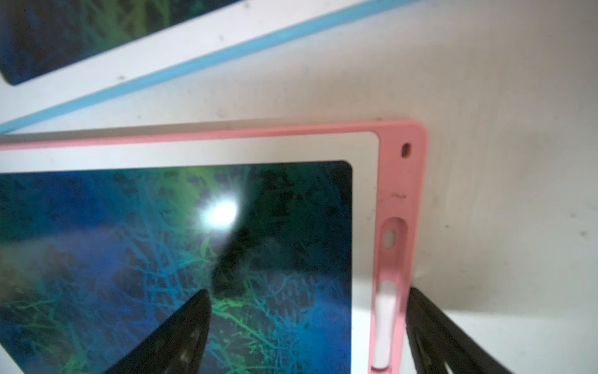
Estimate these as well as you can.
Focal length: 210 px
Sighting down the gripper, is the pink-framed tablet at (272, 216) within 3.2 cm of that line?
no
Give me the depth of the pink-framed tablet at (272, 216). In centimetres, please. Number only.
8.2
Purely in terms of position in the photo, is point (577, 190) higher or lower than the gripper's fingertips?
higher
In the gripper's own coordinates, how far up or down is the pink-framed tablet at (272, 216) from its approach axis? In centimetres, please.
up 4.1
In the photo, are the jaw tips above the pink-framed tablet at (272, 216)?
no
